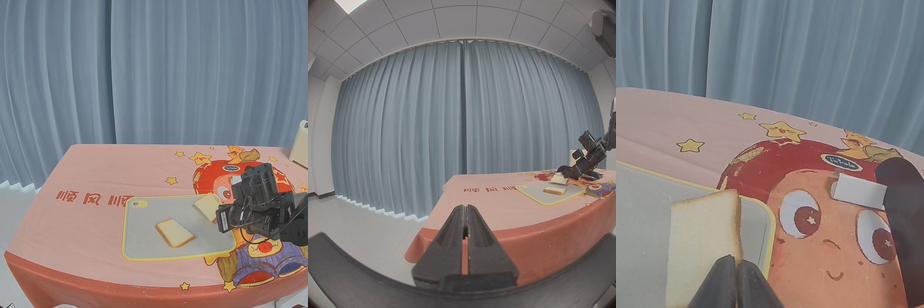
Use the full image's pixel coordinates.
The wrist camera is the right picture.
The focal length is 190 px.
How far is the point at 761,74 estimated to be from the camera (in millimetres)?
850

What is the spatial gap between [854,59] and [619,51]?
1.362m

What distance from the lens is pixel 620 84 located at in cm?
101.6

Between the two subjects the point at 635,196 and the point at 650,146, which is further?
the point at 650,146

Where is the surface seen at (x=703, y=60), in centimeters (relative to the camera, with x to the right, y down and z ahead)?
(-31.9, -47.9, 84.8)

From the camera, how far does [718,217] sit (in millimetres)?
109

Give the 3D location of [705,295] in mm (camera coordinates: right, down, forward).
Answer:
(-22, 52, 55)

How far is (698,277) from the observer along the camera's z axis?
0.081 metres

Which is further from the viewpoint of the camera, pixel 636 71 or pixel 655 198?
pixel 636 71

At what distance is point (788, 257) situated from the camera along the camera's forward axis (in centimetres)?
12.9

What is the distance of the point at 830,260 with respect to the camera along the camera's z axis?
133 millimetres

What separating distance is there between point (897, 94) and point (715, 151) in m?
0.875

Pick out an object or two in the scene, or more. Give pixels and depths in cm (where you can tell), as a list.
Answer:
- white tag (860, 191): 19.5 cm
- black knife (922, 235)

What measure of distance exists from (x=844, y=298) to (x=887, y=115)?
0.902 m

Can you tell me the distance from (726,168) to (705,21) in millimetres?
887

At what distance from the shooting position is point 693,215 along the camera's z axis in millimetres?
113

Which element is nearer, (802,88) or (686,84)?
(802,88)

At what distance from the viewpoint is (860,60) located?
726 mm
